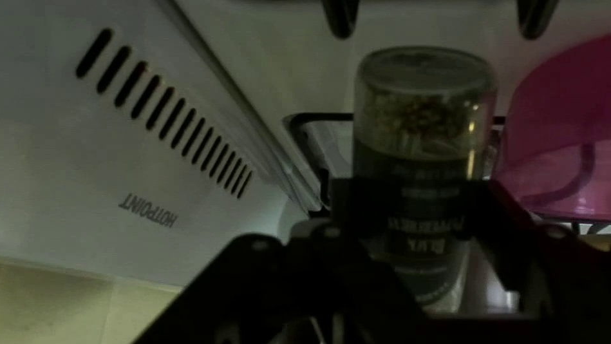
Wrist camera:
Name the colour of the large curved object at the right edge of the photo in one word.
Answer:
Pink
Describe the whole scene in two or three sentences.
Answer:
A dim view shows a clear jar with a dark label, held between the black parts of a gripper. To the left is a pale appliance panel with a row of slots and the upside-down word HOTPOINT, and a pink object sits to the right. Black bars and prongs are visible behind and above the jar.
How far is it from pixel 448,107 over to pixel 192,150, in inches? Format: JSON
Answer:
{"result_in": 5.7}
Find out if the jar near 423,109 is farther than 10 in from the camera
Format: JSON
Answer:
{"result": false}
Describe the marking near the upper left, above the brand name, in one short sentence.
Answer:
There is a diagonal row of dark, narrow, parallel slots on a pale panel.
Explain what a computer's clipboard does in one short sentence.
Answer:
It temporarily holds copied or cut content so that it can be pasted elsewhere.
